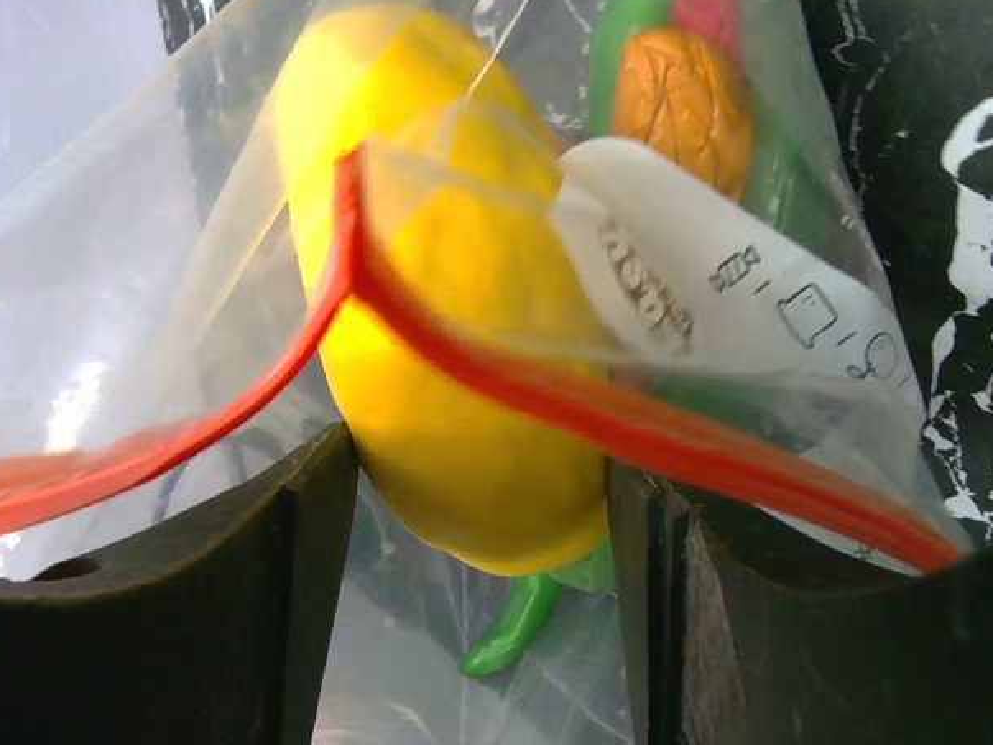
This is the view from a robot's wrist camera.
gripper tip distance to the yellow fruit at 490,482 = 2.1 centimetres
